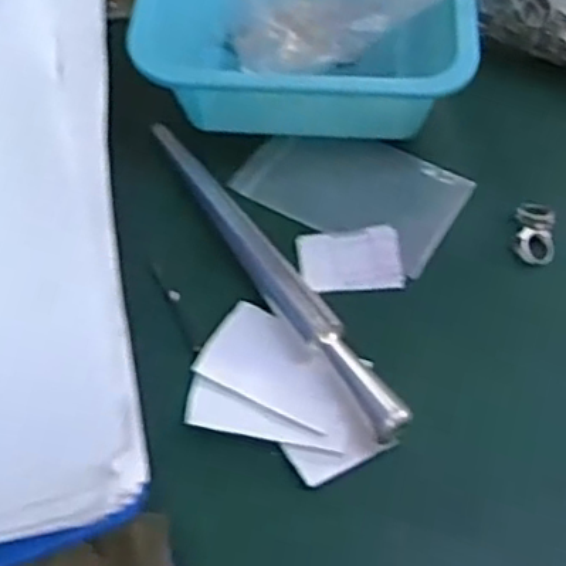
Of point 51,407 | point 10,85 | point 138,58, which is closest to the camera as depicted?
point 51,407

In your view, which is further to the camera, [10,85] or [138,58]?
[138,58]

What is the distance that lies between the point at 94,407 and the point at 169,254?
0.597 feet

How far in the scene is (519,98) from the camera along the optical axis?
524mm

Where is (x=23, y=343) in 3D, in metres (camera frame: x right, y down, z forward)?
(-0.096, 0.022, 0.330)

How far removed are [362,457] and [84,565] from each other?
13.6 centimetres

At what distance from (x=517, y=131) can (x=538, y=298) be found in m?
0.115

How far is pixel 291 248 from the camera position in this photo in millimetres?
480

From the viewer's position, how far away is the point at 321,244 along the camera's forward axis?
474 mm

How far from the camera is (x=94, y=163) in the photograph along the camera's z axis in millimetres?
359

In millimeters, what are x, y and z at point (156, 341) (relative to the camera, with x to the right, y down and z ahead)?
(-63, 28, 443)

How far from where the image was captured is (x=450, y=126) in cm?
51.5

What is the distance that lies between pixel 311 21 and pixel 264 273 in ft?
0.693

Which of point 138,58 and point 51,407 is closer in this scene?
point 51,407

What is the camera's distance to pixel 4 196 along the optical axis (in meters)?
0.361

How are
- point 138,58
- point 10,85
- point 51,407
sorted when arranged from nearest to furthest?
point 51,407 → point 10,85 → point 138,58

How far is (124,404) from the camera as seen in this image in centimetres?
30.9

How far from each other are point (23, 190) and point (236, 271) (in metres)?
0.144

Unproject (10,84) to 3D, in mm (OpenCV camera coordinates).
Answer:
(-123, -91, 391)

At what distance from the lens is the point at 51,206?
1.164 ft

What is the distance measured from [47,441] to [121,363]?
3.6 cm

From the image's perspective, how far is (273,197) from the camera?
1.628ft
